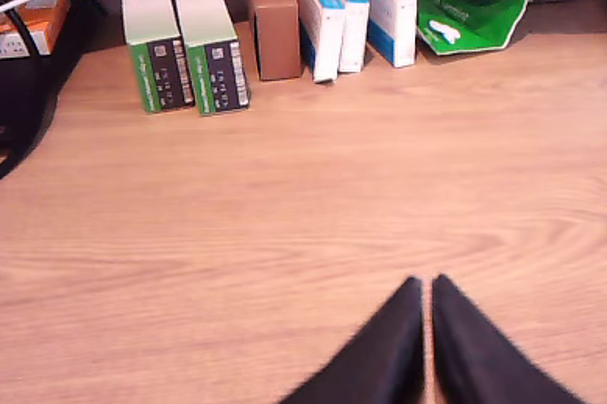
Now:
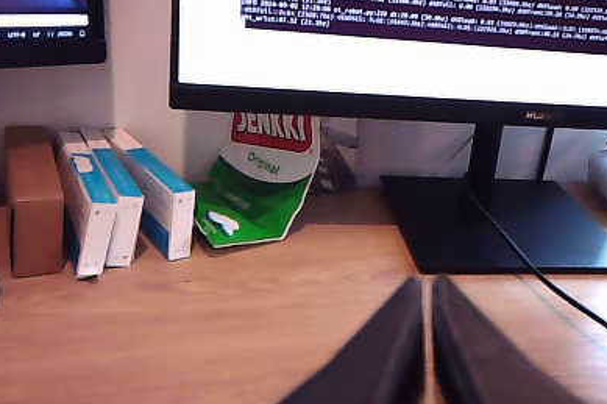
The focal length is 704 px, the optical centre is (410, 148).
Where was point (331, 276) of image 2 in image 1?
[556, 83]
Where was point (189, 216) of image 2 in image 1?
[412, 23]
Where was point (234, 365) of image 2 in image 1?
[463, 161]
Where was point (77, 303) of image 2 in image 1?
[317, 103]
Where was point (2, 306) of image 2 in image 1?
[254, 104]
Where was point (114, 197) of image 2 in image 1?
[342, 3]
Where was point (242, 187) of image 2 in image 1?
out of view
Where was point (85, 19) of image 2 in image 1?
out of view
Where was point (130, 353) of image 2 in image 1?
[367, 146]
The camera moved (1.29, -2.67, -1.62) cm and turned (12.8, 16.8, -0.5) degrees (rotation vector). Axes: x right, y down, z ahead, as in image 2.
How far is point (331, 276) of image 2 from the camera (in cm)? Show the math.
Match in image 1: (556, 83)
Lens distortion: small
Corrected for the turn = (556, 83) rotated by (-12.8, -16.8, 0.5) degrees = (347, 242)
Shift in y = 242 − 276 = -34 px
Pixels from centre = 242 − 148 = 94 px
Depth = (focal length × move down − pixels from centre × move ahead) ÷ shift = (704 × (-2.67) − 94 × (-1.62)) ÷ (-34) = (-1879.68 − (-152.28)) ÷ (-34) = -1727.4 ÷ (-34) = 50.8 cm
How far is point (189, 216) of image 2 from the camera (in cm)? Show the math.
Match in image 1: (412, 23)
Lens distortion: small
Corrected for the turn = (412, 23) rotated by (-12.8, -16.8, 0.5) degrees = (201, 180)
Shift in y = 180 − 216 = -36 px
Pixels from centre = 180 − 148 = 32 px
Depth = (focal length × move down − pixels from centre × move ahead) ÷ shift = (704 × (-2.67) − 32 × (-1.62)) ÷ (-36) = (-1879.68 − (-51.84)) ÷ (-36) = -1827.84 ÷ (-36) = 50.8 cm
